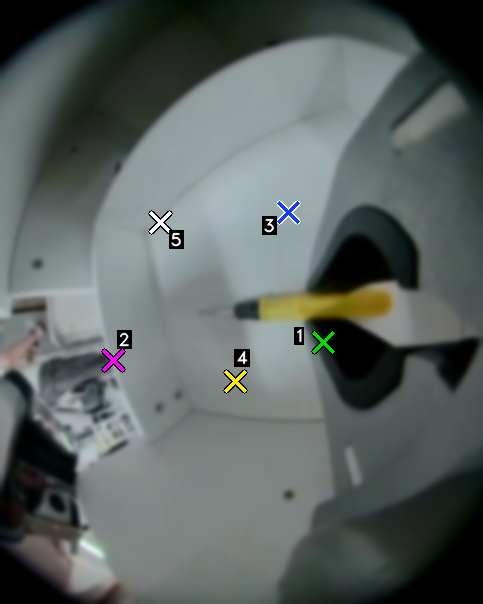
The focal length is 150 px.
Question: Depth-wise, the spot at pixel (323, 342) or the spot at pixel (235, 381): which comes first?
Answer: the spot at pixel (323, 342)

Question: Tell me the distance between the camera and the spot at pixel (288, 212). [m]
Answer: 0.111 m

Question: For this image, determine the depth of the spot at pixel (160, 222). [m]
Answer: 0.174 m

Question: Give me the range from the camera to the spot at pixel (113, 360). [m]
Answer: 0.120 m

